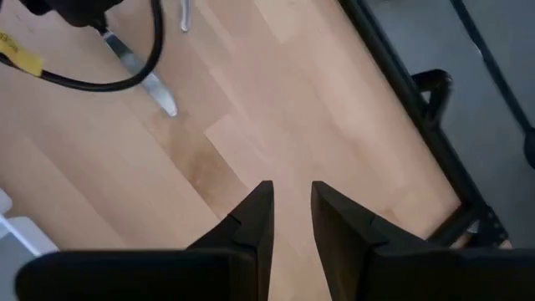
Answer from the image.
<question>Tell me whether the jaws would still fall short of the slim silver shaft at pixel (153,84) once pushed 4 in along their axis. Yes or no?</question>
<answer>Yes.</answer>
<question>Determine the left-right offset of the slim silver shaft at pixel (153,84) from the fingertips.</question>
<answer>Close to 0.135 m left.</answer>
